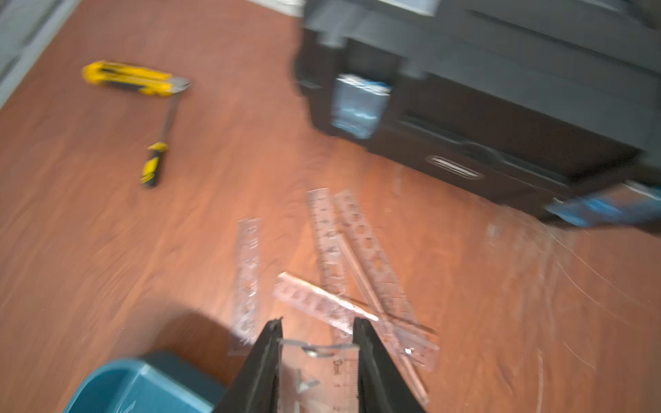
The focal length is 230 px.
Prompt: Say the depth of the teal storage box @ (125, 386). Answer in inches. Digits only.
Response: 11.1

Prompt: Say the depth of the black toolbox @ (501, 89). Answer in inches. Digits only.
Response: 6.8

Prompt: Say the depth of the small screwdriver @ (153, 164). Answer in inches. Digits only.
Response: 13.1

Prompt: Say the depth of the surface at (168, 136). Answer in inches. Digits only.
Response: 13.7

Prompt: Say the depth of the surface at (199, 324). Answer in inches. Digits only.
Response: 11.7

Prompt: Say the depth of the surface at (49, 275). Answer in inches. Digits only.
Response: 12.0

